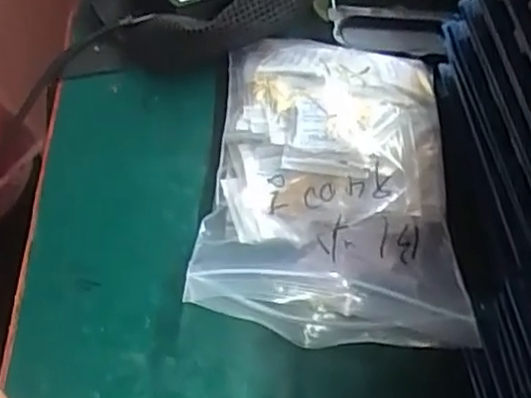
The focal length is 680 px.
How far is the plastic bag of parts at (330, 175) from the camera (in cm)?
39.1
